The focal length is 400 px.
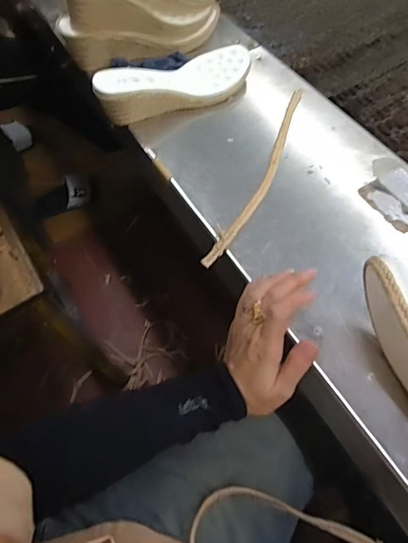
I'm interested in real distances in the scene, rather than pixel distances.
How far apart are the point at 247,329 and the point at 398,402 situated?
0.14 meters

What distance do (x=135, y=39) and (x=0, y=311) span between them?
438mm

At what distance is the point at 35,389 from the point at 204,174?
86.7cm

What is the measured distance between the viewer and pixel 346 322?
402 mm

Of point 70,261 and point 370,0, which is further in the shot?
point 70,261

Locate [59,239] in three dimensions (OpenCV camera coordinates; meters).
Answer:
(-0.478, -0.119, 1.327)

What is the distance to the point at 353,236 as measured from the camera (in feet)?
1.44

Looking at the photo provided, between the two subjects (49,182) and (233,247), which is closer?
(233,247)

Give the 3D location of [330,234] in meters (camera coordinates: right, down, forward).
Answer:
(0.138, -0.046, 0.442)

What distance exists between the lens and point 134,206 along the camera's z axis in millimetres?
1299

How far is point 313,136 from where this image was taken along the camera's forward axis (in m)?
0.50

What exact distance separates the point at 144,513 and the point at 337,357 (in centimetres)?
24.8

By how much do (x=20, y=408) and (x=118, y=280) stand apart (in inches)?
15.87

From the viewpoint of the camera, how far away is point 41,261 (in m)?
0.98

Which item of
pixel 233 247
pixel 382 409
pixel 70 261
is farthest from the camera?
pixel 70 261

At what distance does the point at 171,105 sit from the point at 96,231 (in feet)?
2.97

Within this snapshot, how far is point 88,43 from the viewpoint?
48.9 cm

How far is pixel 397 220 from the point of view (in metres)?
0.45

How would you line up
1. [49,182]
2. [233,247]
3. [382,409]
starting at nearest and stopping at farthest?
[382,409] → [233,247] → [49,182]

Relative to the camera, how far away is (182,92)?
48.9 centimetres

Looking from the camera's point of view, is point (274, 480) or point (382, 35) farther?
point (382, 35)

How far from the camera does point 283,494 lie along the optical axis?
520 mm

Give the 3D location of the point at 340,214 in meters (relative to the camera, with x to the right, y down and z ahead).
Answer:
(0.154, -0.069, 0.453)
